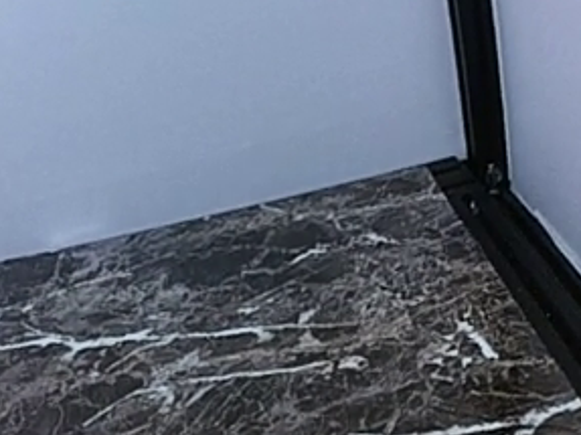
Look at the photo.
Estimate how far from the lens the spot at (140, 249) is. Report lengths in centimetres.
55.4 centimetres
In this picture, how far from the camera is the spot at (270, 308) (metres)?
0.453 metres
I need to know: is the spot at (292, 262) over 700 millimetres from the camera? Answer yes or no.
No
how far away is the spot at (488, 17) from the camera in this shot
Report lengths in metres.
0.542 metres
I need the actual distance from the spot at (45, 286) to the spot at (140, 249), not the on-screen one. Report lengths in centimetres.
8.3 centimetres
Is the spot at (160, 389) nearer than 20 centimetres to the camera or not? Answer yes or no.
No
